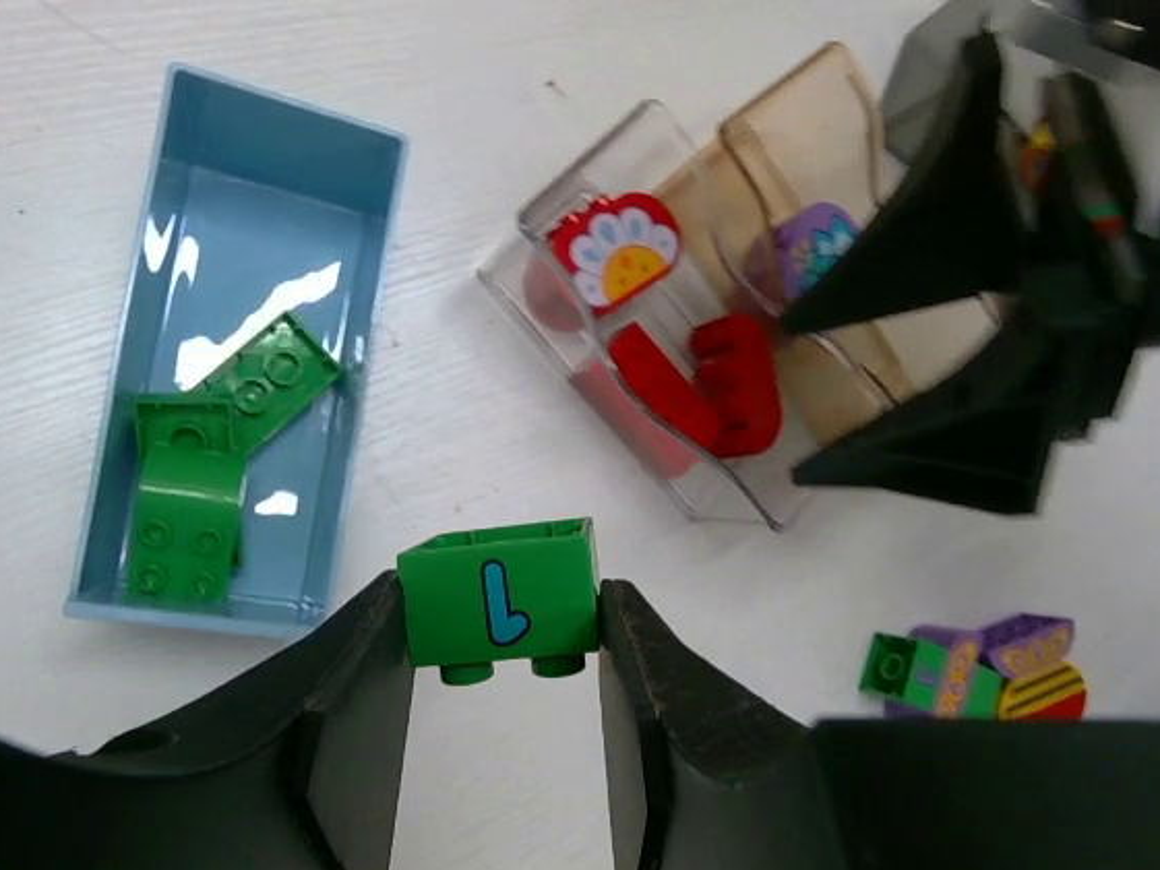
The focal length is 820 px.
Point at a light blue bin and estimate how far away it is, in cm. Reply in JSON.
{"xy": [276, 108], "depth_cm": 25.7}
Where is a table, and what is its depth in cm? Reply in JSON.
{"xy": [15, 166], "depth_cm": 28.8}
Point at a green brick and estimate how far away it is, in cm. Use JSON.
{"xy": [497, 587], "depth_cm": 13.4}
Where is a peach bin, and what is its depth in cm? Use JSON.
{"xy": [821, 104], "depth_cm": 36.2}
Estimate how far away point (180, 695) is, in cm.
30.3
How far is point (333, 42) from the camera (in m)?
0.329
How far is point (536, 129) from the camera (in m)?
0.360
